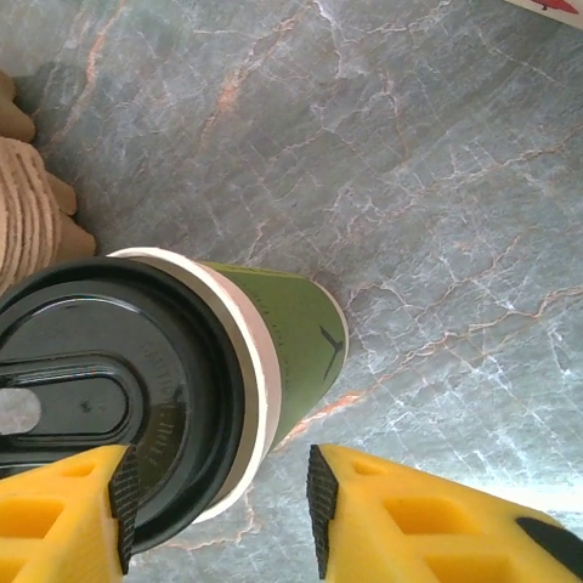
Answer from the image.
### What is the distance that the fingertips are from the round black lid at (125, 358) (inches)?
1.7 inches, roughly.

